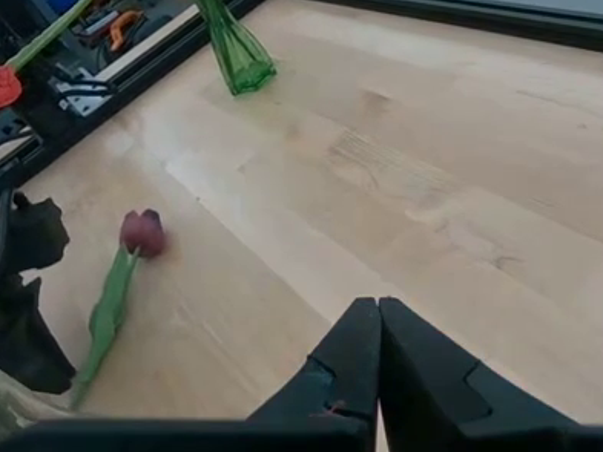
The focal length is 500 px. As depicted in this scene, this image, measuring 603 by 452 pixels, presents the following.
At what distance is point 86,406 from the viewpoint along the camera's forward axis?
0.364m

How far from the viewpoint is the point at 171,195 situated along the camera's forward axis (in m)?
0.504

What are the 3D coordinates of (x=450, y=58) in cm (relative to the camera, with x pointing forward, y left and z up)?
(45.3, -13.9, 15.5)

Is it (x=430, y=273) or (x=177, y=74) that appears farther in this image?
(x=177, y=74)

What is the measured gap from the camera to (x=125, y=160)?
1.960 feet

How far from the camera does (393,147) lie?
1.331 ft

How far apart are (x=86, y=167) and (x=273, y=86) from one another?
0.259 meters

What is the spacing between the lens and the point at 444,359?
0.240ft

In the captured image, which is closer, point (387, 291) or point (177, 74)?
point (387, 291)

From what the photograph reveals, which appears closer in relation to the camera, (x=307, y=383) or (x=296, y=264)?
(x=307, y=383)

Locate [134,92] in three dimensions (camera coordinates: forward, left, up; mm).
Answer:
(710, 233, 187)

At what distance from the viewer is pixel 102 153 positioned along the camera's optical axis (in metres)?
0.637

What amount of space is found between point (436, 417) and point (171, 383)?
0.313 meters

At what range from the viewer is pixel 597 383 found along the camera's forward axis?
0.228 m

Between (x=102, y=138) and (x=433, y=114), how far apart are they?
0.454 m

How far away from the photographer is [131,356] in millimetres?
379

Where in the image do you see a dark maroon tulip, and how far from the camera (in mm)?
(143,230), 438 mm

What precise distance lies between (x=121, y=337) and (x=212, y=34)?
0.339 metres
